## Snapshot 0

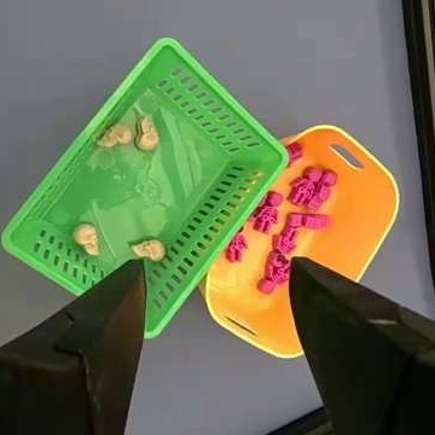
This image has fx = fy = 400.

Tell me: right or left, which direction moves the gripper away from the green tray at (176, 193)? right
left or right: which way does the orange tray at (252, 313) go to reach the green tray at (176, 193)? left
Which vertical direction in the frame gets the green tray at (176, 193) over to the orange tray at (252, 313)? down
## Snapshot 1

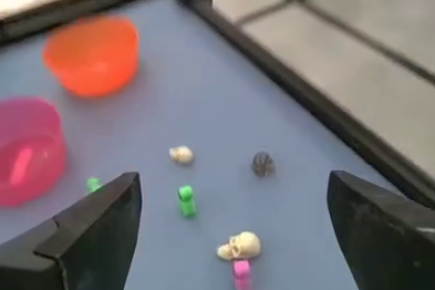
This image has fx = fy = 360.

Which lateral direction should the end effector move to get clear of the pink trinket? left
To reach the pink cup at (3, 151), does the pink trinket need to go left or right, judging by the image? left
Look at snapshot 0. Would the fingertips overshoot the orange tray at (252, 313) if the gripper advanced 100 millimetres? no
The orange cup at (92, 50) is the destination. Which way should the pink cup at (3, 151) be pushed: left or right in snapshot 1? right
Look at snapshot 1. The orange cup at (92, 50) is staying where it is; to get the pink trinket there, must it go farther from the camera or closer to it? farther
